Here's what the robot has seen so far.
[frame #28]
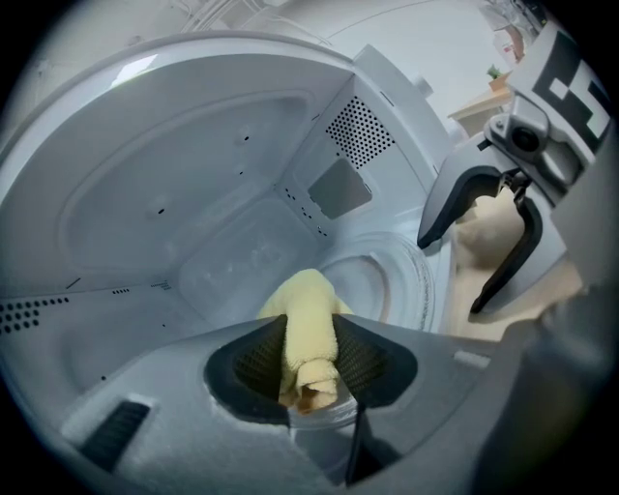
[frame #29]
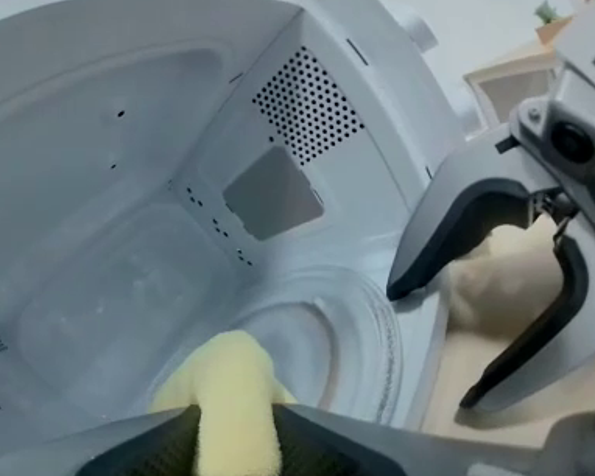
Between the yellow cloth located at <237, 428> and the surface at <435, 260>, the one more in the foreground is the yellow cloth located at <237, 428>.
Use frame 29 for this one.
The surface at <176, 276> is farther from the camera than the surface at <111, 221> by six centimetres.
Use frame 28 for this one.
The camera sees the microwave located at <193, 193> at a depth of fourteen centimetres.
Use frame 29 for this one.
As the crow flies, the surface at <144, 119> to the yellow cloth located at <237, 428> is twenty centimetres.
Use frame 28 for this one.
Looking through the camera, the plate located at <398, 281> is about twelve centimetres away.
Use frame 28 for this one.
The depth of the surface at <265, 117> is eleven centimetres.
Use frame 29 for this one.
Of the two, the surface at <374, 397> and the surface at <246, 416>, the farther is the surface at <374, 397>.
